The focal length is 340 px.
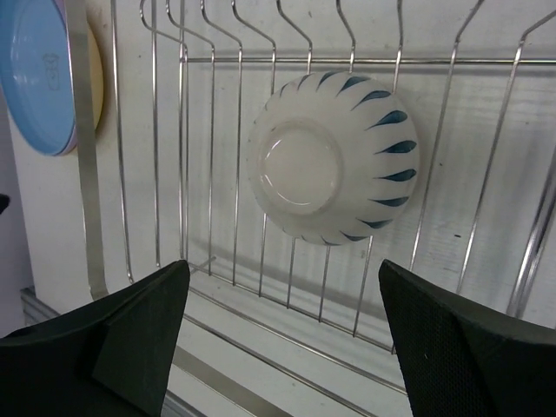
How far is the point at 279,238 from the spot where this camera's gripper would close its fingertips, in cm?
16.1

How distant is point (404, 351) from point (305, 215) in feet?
0.327

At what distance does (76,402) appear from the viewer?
66mm

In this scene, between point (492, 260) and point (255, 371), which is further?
point (255, 371)

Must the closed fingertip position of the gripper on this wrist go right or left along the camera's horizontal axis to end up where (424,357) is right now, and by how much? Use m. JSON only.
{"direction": "right", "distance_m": 0.043}

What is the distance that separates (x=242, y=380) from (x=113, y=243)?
0.254 m

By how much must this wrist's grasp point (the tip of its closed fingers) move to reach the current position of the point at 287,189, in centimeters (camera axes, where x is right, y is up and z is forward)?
(0.3, 3.2, 5.2)

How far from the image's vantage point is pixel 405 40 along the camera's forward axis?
0.222 m

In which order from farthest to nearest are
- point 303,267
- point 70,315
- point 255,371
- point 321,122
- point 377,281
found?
point 255,371
point 303,267
point 377,281
point 321,122
point 70,315

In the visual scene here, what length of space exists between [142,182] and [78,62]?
0.178m

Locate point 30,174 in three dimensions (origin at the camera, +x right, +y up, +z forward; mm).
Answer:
(-426, 67, 566)

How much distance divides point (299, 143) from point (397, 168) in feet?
0.182

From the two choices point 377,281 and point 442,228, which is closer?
point 442,228

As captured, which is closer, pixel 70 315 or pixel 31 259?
pixel 70 315

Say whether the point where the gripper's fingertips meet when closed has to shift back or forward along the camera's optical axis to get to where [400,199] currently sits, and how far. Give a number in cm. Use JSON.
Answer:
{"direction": "forward", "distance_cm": 4.8}

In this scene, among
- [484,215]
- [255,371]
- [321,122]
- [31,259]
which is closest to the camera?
[321,122]

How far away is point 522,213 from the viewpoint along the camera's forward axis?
8.12 inches

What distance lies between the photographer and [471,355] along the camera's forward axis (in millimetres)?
77

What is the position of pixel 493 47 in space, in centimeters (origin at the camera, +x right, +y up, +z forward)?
(12.2, 9.7, 19.7)

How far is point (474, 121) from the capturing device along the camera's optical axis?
0.210m

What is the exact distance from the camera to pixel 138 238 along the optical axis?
43.1 cm

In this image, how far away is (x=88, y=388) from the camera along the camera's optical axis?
6.9cm

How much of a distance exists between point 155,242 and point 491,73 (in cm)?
37.2

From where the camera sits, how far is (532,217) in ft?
0.669

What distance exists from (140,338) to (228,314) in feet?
0.938

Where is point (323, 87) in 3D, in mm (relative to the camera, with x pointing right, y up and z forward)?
(21, 70, 188)

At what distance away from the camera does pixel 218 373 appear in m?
0.227
